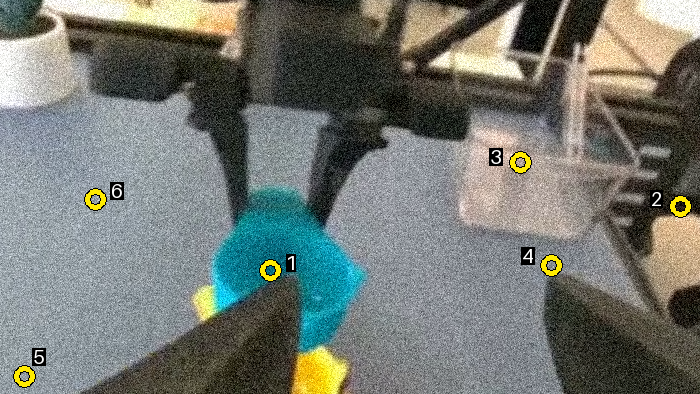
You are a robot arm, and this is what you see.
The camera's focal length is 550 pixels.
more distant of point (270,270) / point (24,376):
point (24,376)
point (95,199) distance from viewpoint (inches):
18.8
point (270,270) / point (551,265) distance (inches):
12.2
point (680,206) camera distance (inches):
34.5
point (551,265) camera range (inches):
19.3
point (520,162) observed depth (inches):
18.1
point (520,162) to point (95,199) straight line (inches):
14.4
